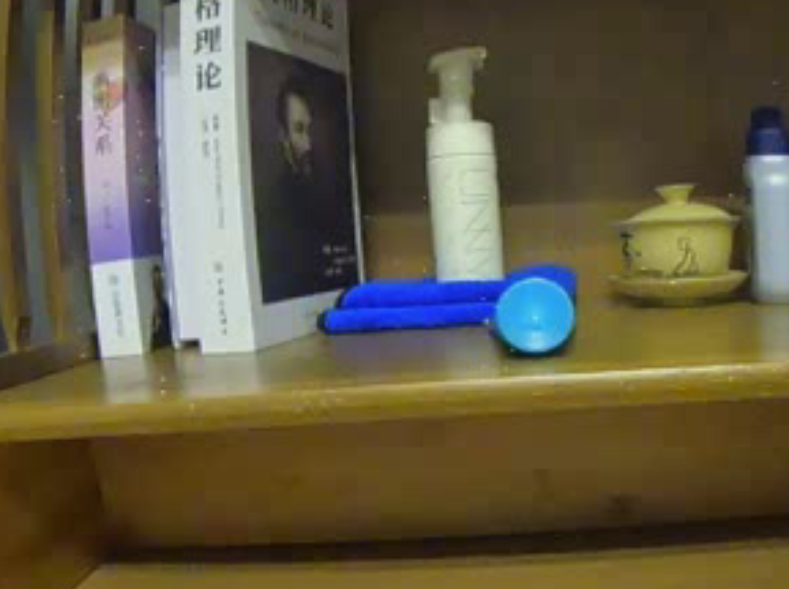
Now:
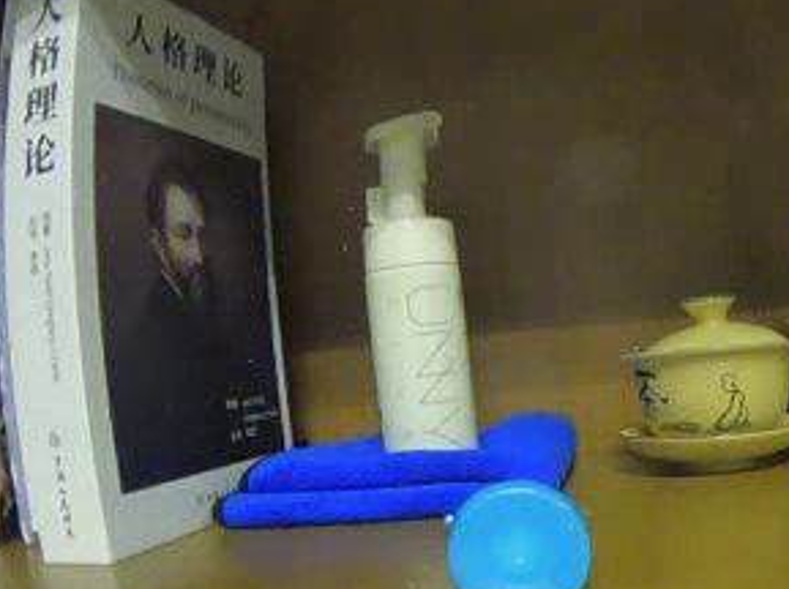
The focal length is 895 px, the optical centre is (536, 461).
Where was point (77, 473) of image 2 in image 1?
[234, 290]
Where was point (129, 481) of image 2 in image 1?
[267, 296]
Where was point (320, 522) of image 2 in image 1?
[393, 327]
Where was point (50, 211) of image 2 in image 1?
[218, 114]
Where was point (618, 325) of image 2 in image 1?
[609, 202]
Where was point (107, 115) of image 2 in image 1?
[253, 48]
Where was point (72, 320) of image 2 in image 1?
[236, 188]
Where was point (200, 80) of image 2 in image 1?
[308, 18]
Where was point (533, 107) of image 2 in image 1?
[554, 36]
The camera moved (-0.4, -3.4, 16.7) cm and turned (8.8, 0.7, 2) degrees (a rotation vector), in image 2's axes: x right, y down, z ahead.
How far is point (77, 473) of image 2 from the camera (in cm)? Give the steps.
Match in image 1: (234, 290)
Lens distortion: too large to triangulate
Estimated depth ≈ 29.3 cm
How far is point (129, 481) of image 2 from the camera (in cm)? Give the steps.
Match in image 1: (267, 296)
Lens distortion: too large to triangulate
Estimated depth ≈ 31.3 cm
